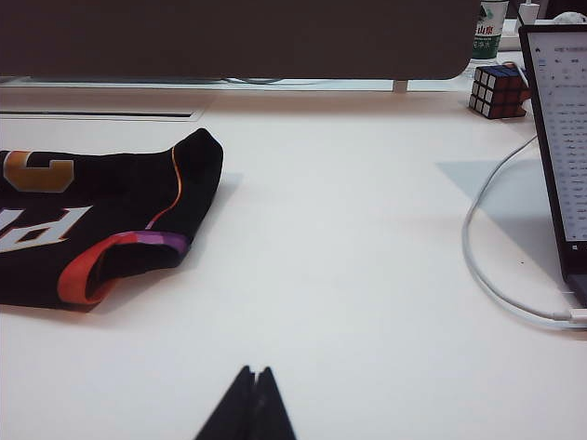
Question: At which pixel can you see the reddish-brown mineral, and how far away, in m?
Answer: no reddish-brown mineral visible

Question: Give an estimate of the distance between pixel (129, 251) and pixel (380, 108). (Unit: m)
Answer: 0.487

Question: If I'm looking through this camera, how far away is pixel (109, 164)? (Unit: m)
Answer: 0.410

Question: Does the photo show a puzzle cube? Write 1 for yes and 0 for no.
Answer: 1

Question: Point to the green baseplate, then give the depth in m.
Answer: not visible

